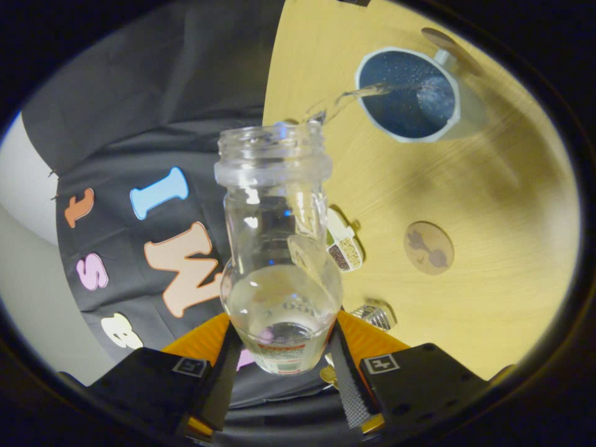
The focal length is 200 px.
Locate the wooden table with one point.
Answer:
(506, 205)

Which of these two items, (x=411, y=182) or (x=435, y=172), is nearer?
(x=435, y=172)

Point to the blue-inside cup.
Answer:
[406,93]

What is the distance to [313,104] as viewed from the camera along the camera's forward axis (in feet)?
1.170

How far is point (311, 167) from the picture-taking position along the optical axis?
0.220 ft

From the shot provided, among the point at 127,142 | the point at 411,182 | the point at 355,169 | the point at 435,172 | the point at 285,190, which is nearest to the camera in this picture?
the point at 285,190

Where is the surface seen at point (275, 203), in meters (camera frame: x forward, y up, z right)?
(0.069, 0.008, -0.008)

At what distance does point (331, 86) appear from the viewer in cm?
28.5

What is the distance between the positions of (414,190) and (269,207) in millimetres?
248

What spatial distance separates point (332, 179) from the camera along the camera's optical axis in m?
0.414

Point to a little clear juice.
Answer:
(348,97)

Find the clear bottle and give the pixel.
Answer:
(277, 248)

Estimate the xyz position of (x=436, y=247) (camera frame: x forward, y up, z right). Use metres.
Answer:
(0.236, -0.036, 0.194)

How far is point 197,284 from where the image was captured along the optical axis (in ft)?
2.151

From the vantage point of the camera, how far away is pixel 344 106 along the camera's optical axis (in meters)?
0.288

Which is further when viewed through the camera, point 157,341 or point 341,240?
point 157,341

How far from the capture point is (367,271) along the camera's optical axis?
1.354ft

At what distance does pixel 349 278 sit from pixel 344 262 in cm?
6.5

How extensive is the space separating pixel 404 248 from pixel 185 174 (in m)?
0.838

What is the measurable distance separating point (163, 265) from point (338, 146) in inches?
29.66

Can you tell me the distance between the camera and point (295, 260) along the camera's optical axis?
3.14 inches
